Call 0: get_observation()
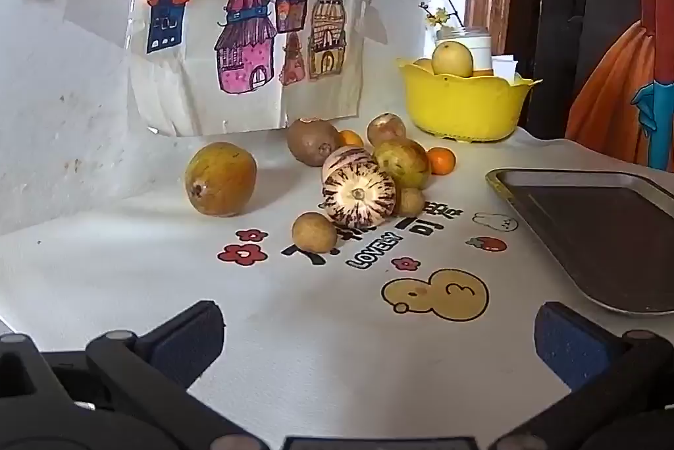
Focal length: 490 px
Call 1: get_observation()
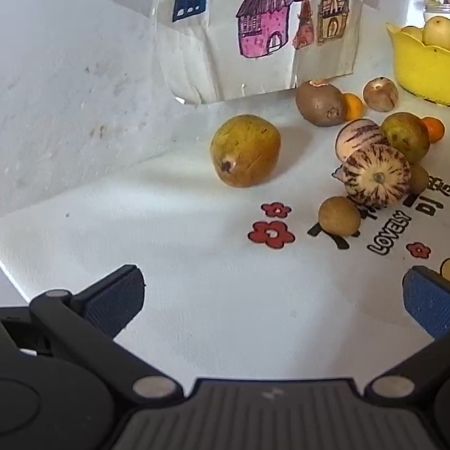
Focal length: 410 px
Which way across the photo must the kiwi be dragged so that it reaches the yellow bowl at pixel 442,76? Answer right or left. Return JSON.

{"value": "right"}

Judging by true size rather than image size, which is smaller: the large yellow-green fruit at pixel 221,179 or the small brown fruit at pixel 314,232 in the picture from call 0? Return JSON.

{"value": "small brown fruit"}

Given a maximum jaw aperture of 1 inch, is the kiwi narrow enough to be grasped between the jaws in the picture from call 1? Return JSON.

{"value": false}

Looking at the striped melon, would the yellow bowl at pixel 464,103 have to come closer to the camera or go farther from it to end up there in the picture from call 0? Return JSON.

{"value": "closer"}

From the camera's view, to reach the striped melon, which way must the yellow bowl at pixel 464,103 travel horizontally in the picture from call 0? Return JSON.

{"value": "left"}

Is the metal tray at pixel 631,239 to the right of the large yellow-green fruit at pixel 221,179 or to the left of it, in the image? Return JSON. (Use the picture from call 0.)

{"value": "right"}

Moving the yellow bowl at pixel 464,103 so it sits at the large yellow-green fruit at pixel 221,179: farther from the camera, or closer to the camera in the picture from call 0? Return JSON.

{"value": "closer"}

